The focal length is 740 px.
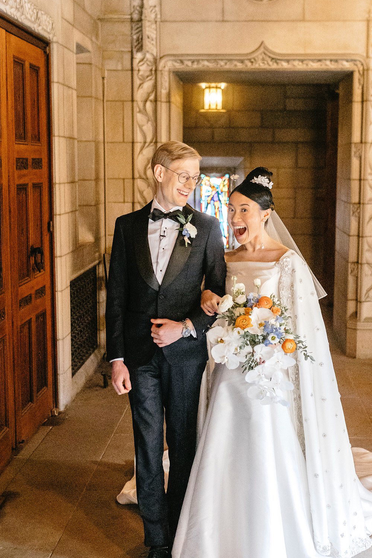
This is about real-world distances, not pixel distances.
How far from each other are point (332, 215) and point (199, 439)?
275 inches

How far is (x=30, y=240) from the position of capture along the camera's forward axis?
16.1ft

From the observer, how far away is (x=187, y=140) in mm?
10493

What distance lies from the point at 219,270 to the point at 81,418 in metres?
2.52

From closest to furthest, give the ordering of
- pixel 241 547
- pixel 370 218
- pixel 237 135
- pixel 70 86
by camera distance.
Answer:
pixel 241 547, pixel 70 86, pixel 370 218, pixel 237 135

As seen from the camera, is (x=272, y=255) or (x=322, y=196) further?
(x=322, y=196)

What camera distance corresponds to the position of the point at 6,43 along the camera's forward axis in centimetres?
436

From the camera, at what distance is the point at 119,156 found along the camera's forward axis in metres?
7.14

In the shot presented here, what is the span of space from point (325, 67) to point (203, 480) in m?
4.82

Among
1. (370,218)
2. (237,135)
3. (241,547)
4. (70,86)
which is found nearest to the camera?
(241,547)

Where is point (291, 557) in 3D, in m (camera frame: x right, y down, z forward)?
(0.45, 1.18, 3.10)

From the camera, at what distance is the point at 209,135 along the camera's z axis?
10.3 m

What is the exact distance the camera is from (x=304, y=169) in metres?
10.4

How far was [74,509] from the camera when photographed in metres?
3.94

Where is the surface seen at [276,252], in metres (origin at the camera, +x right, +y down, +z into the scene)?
(0.41, -0.12, 3.33)

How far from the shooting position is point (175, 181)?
3129 millimetres

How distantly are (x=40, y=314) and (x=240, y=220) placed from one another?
228 centimetres

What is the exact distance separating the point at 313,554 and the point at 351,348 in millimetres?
4248

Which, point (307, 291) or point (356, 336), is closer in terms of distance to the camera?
point (307, 291)

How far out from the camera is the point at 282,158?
1041cm

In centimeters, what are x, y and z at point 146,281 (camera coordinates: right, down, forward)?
(-17, 1, 317)

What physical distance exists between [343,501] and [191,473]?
0.70 meters

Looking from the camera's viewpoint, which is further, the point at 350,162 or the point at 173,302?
the point at 350,162
